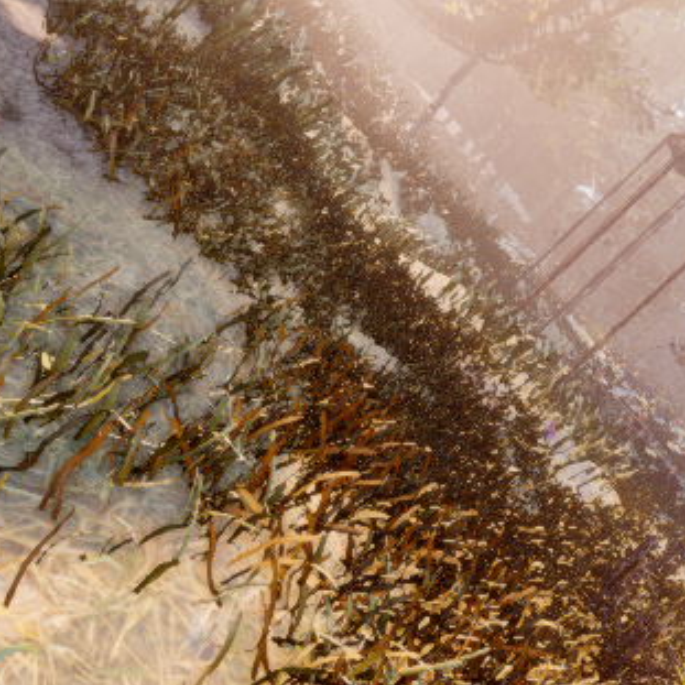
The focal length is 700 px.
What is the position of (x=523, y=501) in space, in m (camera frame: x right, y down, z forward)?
(2.86, 2.41, 10.82)

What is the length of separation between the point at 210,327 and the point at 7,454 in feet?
6.47

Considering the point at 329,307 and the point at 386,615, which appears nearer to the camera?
the point at 386,615

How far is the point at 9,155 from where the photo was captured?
13.8 feet

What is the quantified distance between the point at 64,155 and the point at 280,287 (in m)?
2.61

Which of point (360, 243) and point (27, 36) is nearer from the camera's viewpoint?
point (27, 36)

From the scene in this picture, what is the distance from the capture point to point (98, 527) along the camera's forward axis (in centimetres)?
271

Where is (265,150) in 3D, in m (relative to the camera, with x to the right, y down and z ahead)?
(-0.82, -2.22, 8.13)

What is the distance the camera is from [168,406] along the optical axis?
3563 mm

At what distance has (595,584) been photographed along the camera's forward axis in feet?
37.8

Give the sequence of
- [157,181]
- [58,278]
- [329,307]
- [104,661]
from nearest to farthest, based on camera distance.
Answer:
[104,661] → [58,278] → [157,181] → [329,307]

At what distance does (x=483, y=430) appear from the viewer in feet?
33.5

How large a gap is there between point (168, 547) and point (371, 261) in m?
8.95

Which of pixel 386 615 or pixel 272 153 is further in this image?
pixel 272 153

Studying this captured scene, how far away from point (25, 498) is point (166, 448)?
509mm

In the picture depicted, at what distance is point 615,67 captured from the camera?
34491 millimetres

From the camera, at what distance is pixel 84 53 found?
6.23m

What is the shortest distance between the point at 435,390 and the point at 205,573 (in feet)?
22.7

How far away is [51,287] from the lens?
3.57 metres

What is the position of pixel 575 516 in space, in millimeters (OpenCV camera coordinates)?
(4251, 3082, 12416)

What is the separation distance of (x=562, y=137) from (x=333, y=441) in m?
77.6

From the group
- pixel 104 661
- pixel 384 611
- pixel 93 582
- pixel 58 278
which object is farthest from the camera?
pixel 58 278

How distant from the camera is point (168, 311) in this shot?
168 inches
